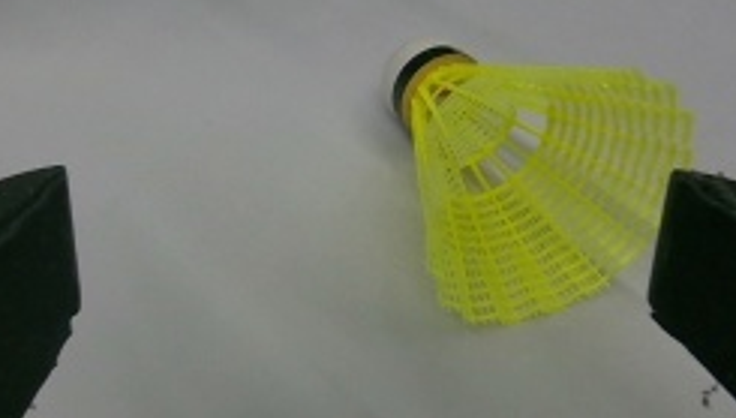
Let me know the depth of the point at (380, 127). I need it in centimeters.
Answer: 19.5 cm
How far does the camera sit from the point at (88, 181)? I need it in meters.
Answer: 0.170 m
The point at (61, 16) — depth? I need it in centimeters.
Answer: 21.0 cm
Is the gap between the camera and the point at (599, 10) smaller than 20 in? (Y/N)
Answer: Y
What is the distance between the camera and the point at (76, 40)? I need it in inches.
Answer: 8.0 in
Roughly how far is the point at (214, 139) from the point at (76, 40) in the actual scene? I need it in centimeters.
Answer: 6.6 cm
